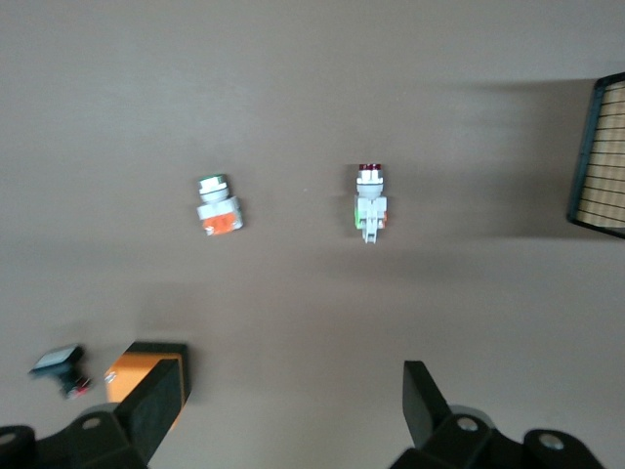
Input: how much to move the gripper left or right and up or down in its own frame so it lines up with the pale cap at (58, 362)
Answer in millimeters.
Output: 302 mm to the left, 113 mm down
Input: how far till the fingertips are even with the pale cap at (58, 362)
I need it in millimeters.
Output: ~280 mm
